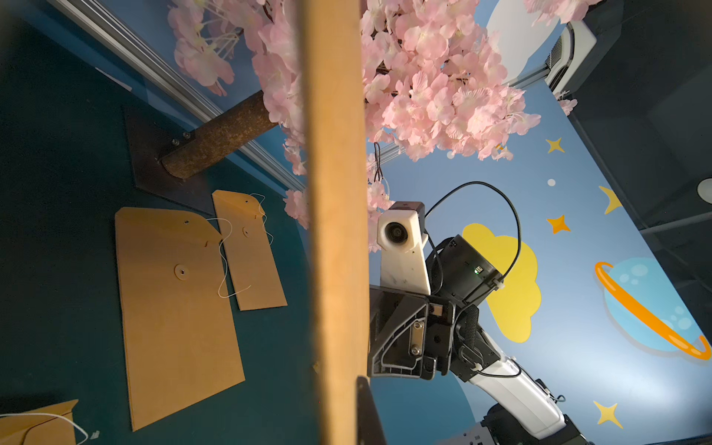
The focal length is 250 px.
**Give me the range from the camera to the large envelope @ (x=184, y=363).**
32 centimeters or so.

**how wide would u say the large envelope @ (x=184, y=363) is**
Around 15 centimeters across.

